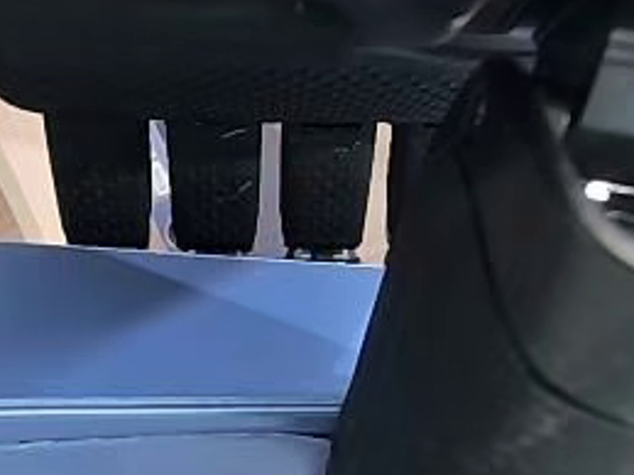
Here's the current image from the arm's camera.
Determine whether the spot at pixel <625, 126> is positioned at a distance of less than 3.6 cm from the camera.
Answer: Nope.
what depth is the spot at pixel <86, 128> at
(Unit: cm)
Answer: It's 11.8 cm away.
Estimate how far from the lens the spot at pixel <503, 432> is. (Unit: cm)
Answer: It's 5.8 cm away.
